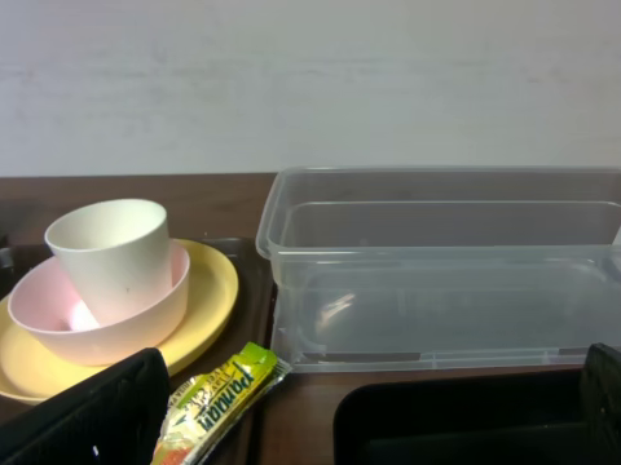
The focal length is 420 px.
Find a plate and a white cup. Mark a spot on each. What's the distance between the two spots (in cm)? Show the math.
Plate: at (14, 367), depth ≈ 28.7 cm
White cup: at (132, 243), depth ≈ 28.2 cm
Difference in the image plane ≈ 12.1 cm
Depth difference = 28.7 - 28.2 = 0.5 cm
Distance = √(difference in the image plane² + depth difference²) = √(12.1² + 0.5²) = 12.1 cm
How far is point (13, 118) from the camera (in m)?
0.55
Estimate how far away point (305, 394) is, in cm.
28.0
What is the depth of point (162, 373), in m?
0.10
